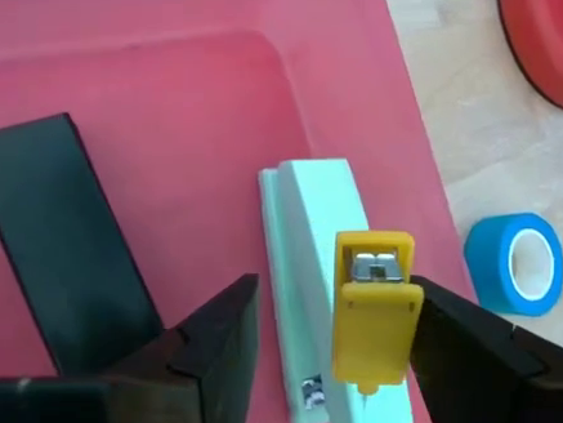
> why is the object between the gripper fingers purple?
it's not purple, the object between the gripper fingers is yellow.
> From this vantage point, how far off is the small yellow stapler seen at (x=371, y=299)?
That's 88mm.
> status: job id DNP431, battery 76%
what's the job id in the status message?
the job id is DNP431.
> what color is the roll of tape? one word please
blue
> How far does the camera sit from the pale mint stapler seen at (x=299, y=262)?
The pale mint stapler seen at (x=299, y=262) sits about 173mm away.
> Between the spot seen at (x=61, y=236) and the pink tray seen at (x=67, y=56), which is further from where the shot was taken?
Looks like the pink tray.
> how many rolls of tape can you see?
just one
